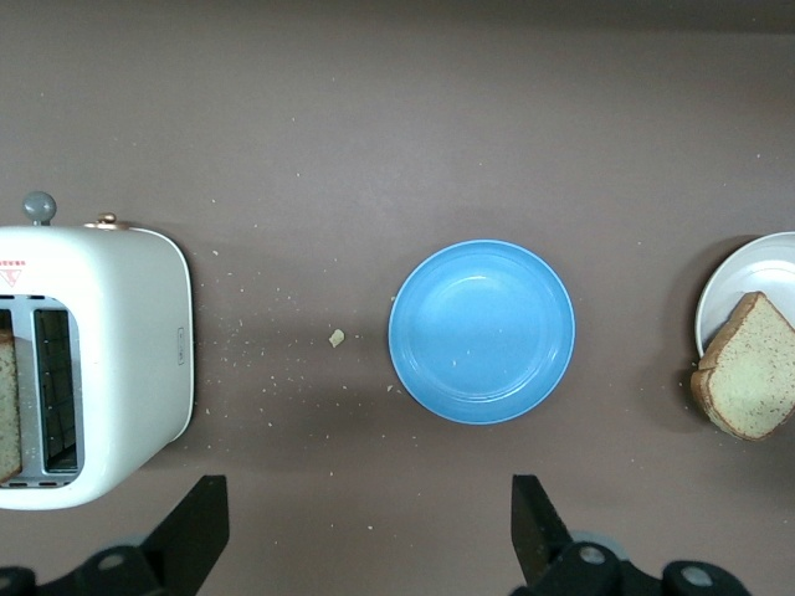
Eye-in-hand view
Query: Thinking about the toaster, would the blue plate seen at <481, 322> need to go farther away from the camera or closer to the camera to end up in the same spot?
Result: closer
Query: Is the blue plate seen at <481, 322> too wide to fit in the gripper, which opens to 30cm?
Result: No
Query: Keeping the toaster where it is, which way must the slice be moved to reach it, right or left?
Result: left
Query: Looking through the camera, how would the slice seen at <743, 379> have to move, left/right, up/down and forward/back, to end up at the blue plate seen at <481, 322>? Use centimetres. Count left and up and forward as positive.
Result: (27.0, 5.9, 2.6)
